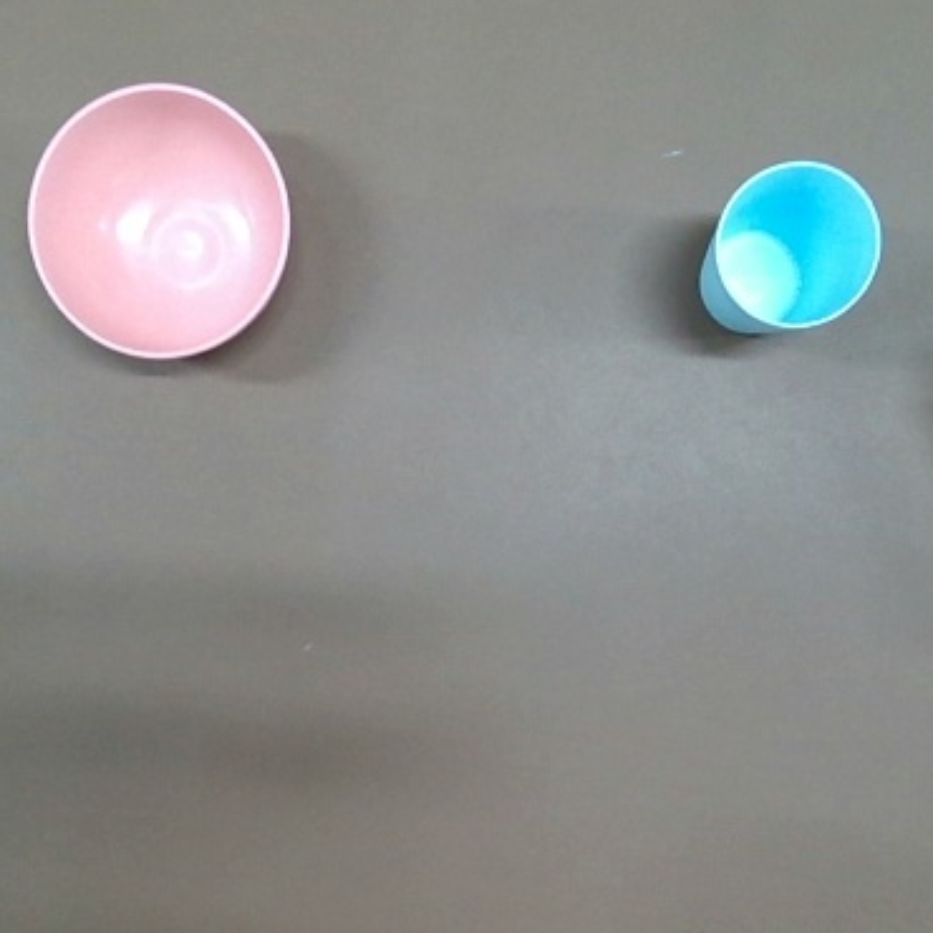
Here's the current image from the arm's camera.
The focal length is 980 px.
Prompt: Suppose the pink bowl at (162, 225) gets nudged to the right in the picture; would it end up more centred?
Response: yes

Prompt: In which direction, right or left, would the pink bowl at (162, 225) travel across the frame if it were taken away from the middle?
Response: left

